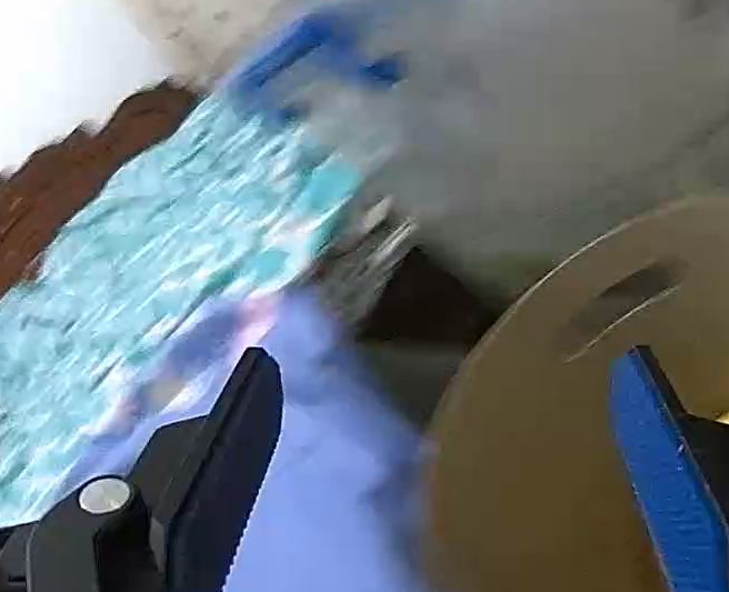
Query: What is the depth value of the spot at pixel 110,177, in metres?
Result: 2.372 metres.
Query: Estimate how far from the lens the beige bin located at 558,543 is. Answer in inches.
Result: 12.7 inches.
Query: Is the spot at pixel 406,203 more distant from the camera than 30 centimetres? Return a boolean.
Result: True
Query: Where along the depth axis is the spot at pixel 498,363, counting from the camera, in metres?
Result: 0.343 metres.
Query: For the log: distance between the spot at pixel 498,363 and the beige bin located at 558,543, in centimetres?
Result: 9.9 centimetres.
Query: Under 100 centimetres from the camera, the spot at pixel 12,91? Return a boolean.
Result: False
